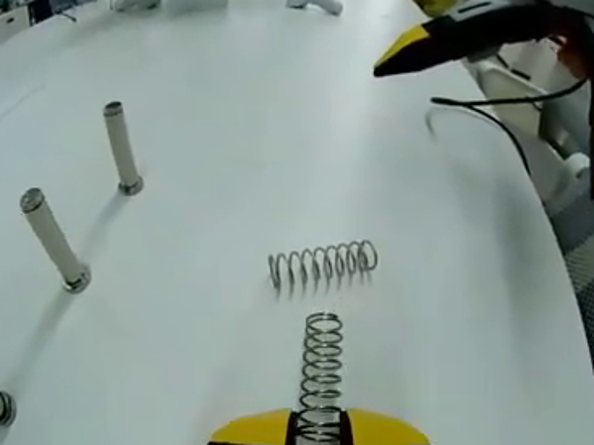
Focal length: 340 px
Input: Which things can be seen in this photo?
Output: The photo shows metal springs, two upright pegs, yellow and black gripper parts, a black cable and a white table.
Input: is the held spring at pixel x=321, y=366 thinner than 0.03 meters across
Output: yep
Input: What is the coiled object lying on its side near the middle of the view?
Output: It is a metal spring.
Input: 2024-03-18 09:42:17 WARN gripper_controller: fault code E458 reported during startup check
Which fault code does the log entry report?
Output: E458
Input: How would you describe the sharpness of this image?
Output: Somewhat soft and slightly blurry.
